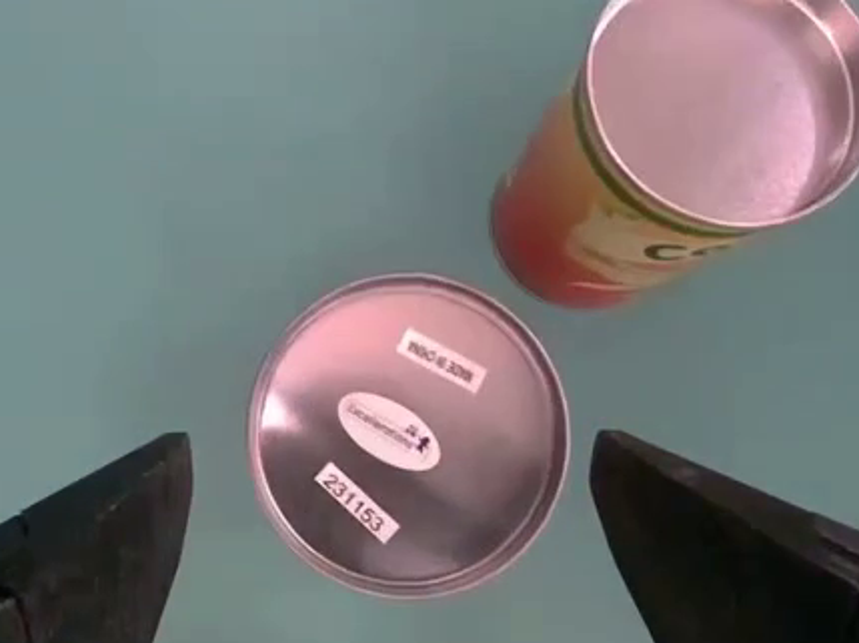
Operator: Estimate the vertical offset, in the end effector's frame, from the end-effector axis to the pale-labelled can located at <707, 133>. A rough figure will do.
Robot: You'd move 5 centimeters up.
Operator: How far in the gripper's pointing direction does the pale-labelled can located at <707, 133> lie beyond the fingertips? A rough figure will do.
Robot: Still 6 centimeters.
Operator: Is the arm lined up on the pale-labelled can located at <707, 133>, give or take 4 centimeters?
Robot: No.
